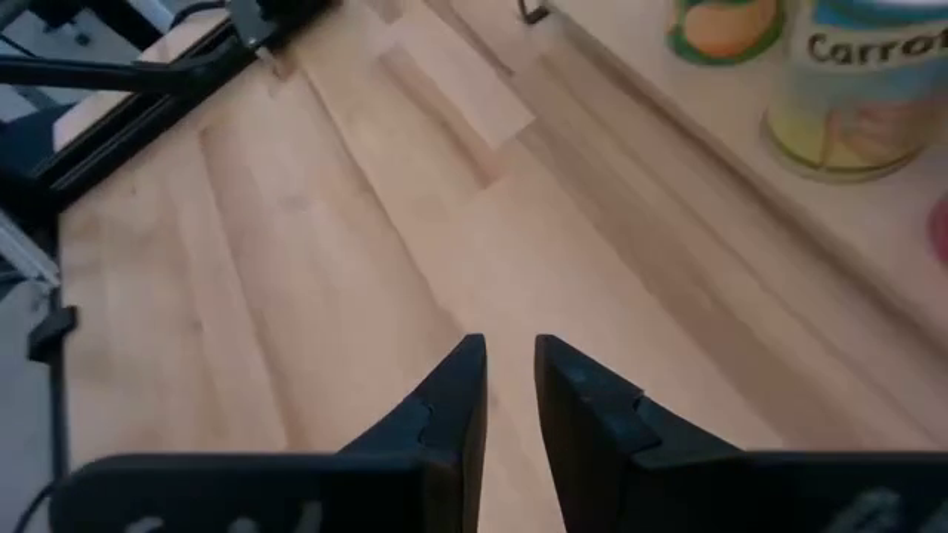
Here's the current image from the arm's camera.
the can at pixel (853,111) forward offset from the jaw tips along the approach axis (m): 0.10
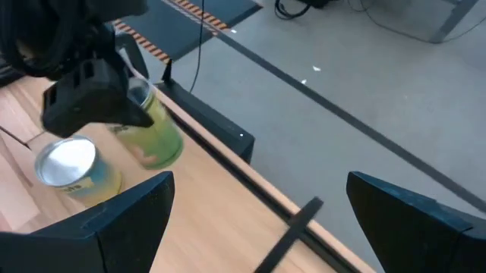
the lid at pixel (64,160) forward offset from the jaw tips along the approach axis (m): 0.17
